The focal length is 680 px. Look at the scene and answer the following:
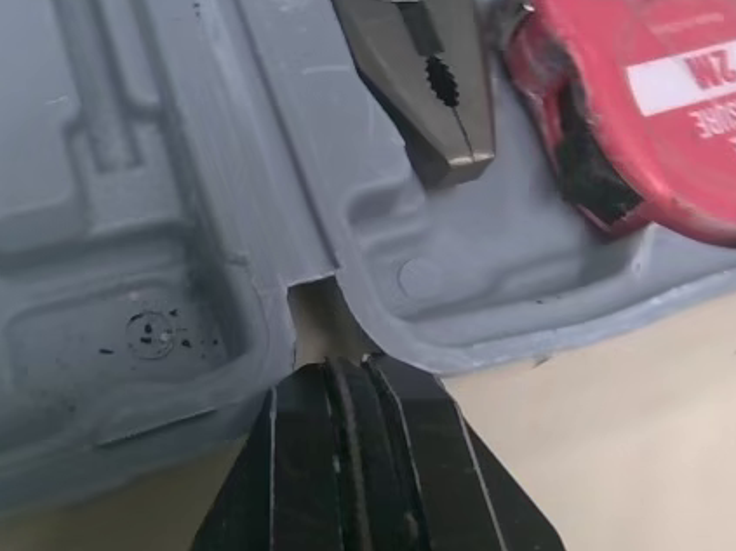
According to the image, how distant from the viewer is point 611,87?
124 millimetres

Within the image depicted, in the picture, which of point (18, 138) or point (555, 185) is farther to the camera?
point (555, 185)

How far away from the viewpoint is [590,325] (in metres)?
0.111

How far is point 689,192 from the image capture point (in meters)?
0.120

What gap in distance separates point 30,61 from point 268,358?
6.6cm

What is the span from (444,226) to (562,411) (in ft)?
0.125

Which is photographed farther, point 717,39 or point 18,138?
point 717,39

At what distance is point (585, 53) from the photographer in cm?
12.5

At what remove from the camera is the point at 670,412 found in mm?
126

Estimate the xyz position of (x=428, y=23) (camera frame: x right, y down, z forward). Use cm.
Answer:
(1.1, -4.6, 12.7)

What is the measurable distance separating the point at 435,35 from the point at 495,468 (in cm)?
8.4

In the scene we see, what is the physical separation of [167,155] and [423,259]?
0.150 ft

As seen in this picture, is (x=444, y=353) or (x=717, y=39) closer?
(x=444, y=353)

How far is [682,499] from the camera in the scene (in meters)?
0.121

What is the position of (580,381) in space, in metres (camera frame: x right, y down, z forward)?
(0.037, 0.019, 0.125)

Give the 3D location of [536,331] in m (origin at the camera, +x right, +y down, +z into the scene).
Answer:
(0.026, 0.009, 0.109)

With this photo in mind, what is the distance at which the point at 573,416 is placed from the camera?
12.2 centimetres

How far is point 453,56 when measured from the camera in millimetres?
126

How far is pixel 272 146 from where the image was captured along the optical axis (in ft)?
0.356

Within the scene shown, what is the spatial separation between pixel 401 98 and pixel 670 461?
7.9cm

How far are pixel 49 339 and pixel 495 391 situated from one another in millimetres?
74
